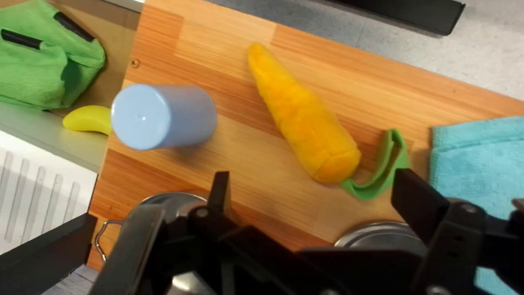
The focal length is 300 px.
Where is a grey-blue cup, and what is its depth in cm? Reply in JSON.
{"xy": [163, 116], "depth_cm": 17.5}
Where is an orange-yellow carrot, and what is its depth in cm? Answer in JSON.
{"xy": [304, 122], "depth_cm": 19.3}
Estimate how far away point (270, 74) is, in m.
0.206
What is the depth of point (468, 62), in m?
0.785
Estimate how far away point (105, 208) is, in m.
0.272
